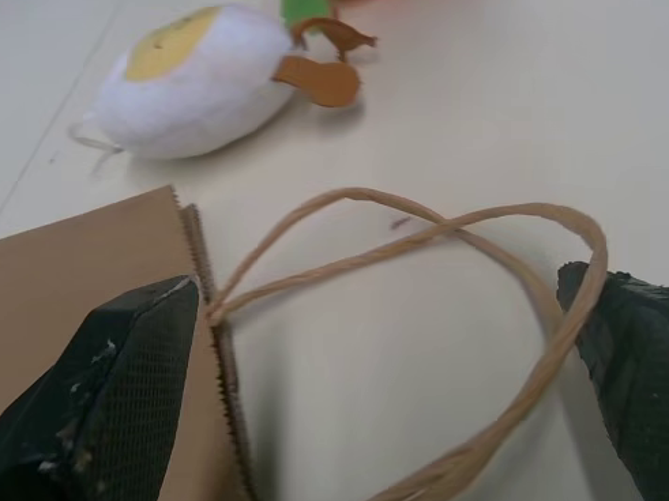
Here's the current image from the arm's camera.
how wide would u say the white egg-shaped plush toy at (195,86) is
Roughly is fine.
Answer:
Around 5 cm, I'd say.
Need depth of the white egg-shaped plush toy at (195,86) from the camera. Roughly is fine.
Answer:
The depth is 19 cm.
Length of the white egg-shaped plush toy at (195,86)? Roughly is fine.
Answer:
Estimated 8 cm.
